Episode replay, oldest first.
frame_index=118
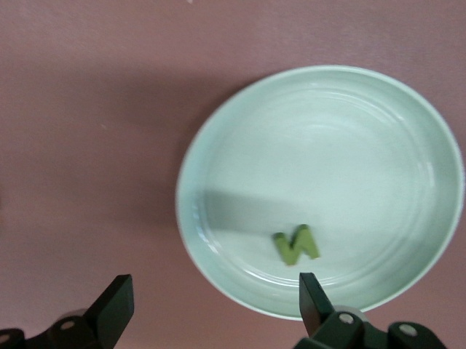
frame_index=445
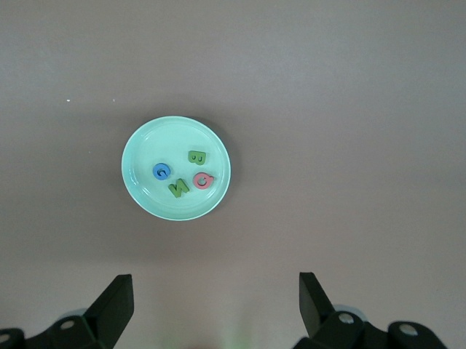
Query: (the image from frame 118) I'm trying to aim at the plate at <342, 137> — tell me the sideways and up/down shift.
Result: right 3.5 inches, then up 3.2 inches
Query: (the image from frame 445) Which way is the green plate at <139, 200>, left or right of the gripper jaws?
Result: left
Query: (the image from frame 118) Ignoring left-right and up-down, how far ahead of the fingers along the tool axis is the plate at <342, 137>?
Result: 1.8 inches
